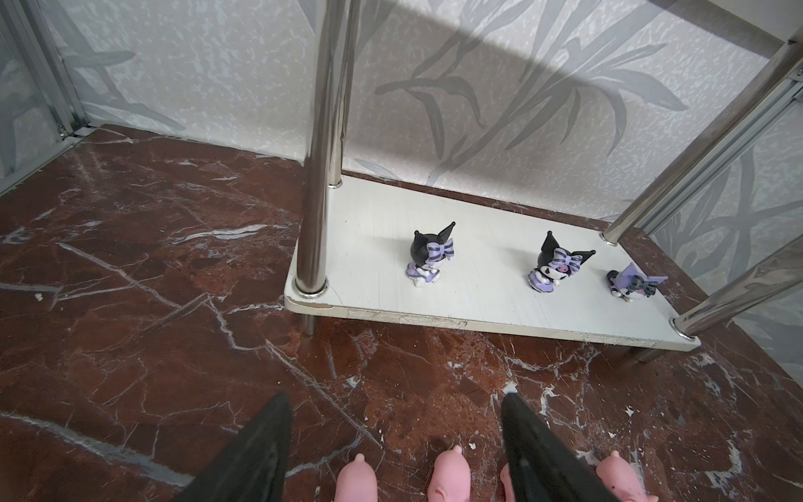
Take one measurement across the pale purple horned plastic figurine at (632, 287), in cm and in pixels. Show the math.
Physical size ≈ 3.9 cm
Edge pixels: (627, 301), (639, 271)
Apparent size = √((639 − 627)² + (301 − 271)²) = 32 px
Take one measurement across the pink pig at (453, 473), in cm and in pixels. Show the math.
Physical size ≈ 3.0 cm
Edge pixels: (433, 473), (470, 473)
Apparent size = 470 − 433 = 37 px
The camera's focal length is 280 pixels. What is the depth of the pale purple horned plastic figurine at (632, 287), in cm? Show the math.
Depth = focal length × physical size / apparent size = 280 × 3.9 / 32 = 34.1 cm
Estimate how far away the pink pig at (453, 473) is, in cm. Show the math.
Depth = focal length × physical size / apparent size = 280 × 3.0 / 37 = 22.7 cm
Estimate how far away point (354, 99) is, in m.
0.477
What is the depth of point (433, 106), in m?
0.501
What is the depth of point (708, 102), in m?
0.556
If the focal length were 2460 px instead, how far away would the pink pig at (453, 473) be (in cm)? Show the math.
Depth = focal length × physical size / apparent size = 2460 × 3.0 / 37 = 199.5 cm
